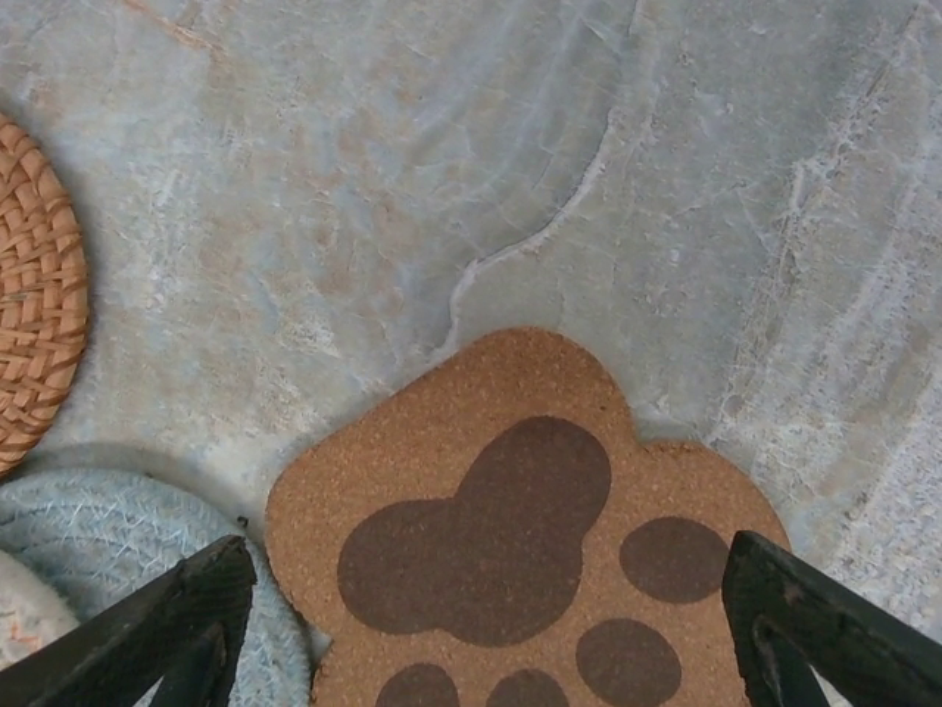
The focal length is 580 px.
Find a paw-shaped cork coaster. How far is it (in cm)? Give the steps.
Position in the image: (489, 545)
Opposite edges: (268, 517), (774, 517)
Size in pixels = 774 − 268 = 506 px
True size ≈ 11.6 cm
Depth = focal length × true size ÷ size in pixels = 580 × 11.6 ÷ 506 = 13.3 cm
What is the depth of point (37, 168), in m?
0.135
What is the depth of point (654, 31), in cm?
13.3
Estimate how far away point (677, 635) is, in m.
0.131
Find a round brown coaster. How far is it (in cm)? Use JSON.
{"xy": [44, 310], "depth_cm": 13.4}
